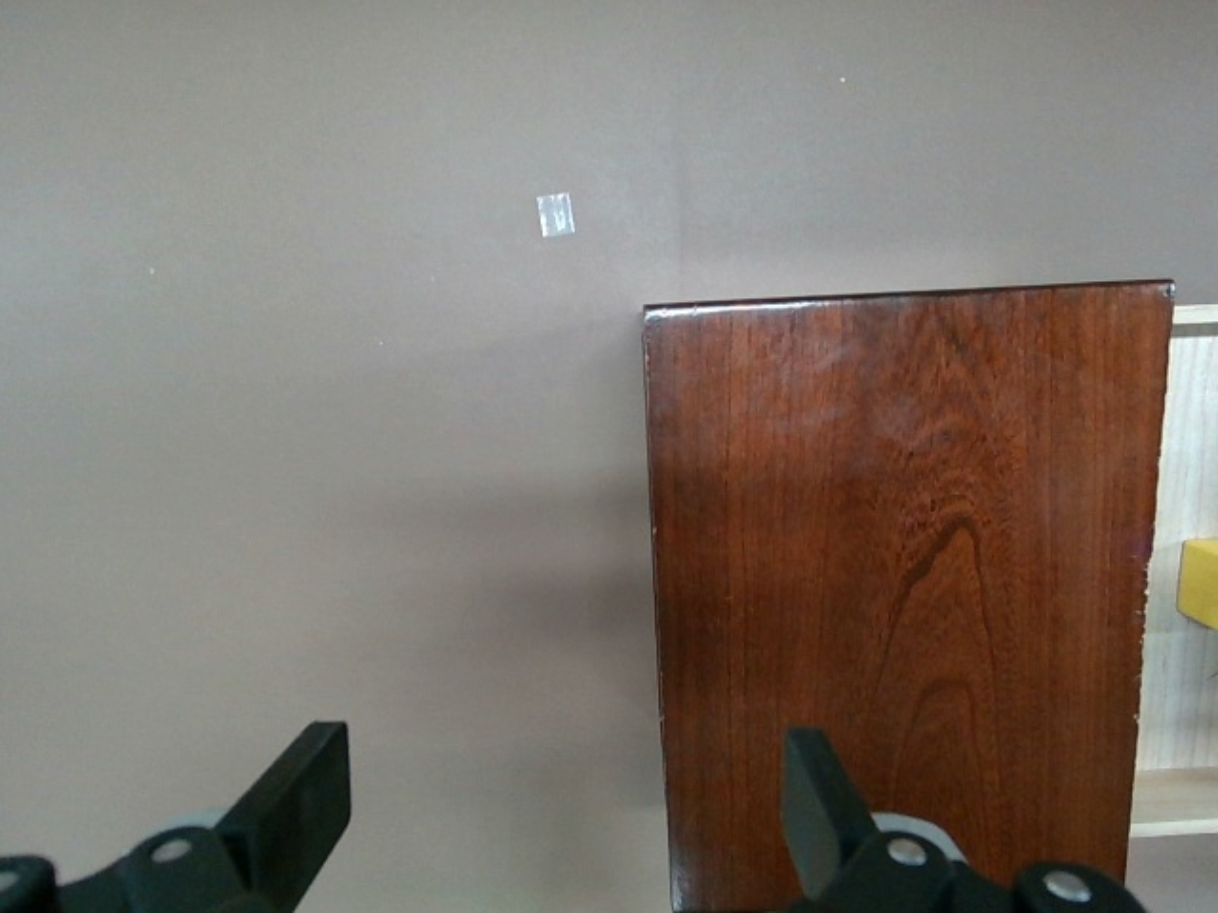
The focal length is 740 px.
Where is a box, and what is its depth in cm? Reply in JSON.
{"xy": [904, 571], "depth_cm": 37.9}
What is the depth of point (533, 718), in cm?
62.3
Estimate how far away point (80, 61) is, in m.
0.536
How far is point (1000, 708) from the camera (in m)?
0.393
